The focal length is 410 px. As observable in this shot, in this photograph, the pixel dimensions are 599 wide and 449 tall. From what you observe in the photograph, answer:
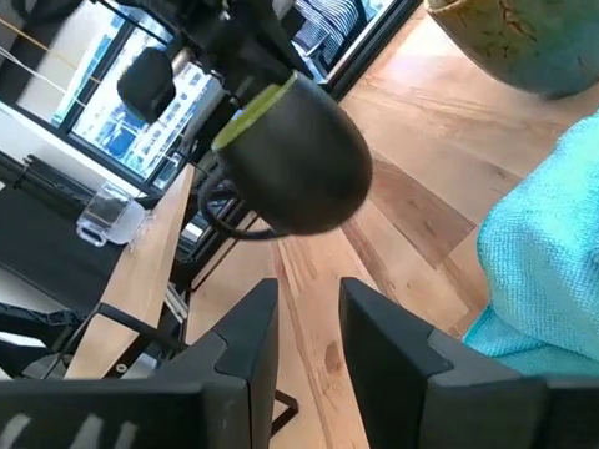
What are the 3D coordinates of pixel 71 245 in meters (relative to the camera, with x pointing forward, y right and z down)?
(2.856, -1.671, 0.151)

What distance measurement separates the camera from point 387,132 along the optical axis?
19.23 inches

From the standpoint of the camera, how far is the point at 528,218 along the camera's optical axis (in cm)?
19.6

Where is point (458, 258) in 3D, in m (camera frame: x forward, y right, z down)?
(0.293, 0.112, 0.024)

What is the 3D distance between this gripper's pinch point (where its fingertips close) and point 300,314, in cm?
31.2

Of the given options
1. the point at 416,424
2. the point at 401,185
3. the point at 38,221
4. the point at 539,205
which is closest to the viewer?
the point at 416,424

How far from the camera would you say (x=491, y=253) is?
0.21 metres

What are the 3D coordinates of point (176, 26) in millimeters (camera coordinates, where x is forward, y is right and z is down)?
(266, -83, -133)

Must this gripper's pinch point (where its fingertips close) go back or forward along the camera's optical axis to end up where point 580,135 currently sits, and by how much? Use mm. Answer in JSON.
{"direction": "forward", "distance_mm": 101}

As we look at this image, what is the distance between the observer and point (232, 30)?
29.5cm

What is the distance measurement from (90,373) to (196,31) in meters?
0.27

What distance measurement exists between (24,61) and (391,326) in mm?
3853

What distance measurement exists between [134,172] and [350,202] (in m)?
3.56

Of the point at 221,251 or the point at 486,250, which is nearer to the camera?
the point at 486,250

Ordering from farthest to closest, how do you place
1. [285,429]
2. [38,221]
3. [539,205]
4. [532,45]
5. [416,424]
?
[38,221], [285,429], [532,45], [539,205], [416,424]

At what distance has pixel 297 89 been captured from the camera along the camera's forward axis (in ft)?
0.93

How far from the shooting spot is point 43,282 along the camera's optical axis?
8.622ft

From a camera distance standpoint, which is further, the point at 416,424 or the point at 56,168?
the point at 56,168

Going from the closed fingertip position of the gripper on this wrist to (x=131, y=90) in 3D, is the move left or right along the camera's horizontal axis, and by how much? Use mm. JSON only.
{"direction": "left", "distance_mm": 126}

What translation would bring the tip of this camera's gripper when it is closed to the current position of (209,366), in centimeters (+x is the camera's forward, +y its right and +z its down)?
(-4.9, -1.7, 0.2)

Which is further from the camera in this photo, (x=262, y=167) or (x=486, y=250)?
(x=262, y=167)

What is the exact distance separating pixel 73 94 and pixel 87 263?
1418mm

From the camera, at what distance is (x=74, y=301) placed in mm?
2642

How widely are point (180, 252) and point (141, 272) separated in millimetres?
413

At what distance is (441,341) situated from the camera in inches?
2.84

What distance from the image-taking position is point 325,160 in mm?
285

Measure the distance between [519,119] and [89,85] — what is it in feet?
11.73
